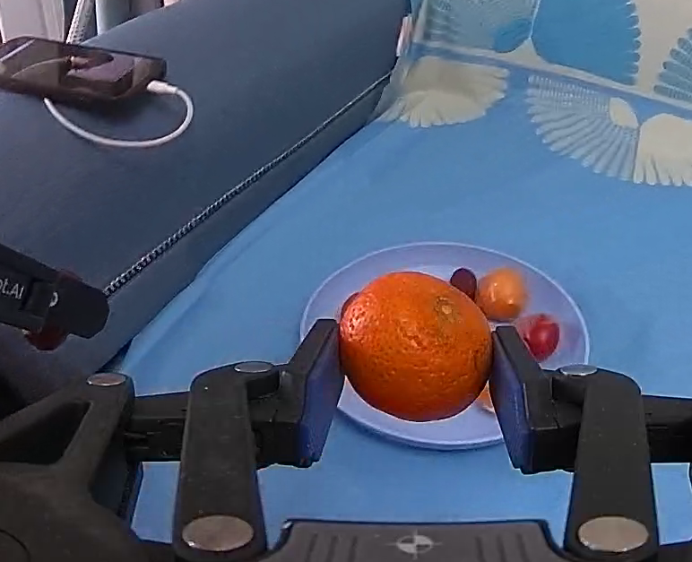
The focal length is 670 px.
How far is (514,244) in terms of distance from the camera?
0.576 meters

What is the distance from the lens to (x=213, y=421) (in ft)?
0.282

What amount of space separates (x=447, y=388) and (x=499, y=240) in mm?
469

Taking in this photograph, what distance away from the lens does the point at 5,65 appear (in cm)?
47.6

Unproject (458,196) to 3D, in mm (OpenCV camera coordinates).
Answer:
(108, -81, 637)

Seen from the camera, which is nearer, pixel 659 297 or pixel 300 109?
pixel 659 297

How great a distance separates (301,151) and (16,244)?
1.099 ft

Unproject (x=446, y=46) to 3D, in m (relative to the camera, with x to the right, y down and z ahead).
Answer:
(0.123, -0.290, 0.791)

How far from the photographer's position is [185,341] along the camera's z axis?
484 millimetres

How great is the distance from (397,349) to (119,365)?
1.200 ft

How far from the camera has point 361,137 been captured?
725mm

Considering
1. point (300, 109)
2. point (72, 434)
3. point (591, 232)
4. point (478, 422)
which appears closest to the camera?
point (72, 434)

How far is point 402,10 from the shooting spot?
78.0 centimetres

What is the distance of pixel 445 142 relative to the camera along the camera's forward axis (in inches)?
28.24

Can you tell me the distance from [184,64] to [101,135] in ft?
0.397

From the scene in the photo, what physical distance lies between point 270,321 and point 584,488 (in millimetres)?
445

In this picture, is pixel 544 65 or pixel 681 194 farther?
pixel 544 65

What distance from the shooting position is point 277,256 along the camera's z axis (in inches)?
22.21

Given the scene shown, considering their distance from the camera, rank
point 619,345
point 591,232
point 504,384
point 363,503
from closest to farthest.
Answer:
point 504,384
point 363,503
point 619,345
point 591,232

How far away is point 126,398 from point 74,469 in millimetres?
21

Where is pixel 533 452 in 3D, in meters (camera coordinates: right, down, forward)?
(0.028, 0.027, 0.097)

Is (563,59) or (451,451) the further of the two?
(563,59)

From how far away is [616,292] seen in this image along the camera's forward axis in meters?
0.519
